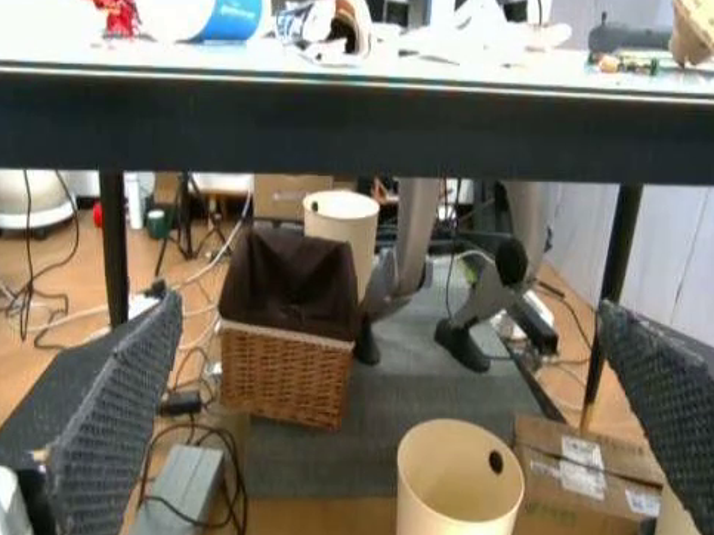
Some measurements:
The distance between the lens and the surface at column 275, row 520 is 107.0 centimetres.
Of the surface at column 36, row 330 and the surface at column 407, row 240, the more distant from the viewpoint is the surface at column 36, row 330.
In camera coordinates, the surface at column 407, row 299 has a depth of 124.3 centimetres.
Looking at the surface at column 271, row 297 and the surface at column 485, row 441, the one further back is the surface at column 271, row 297.
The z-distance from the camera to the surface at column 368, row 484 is 114.3 centimetres.
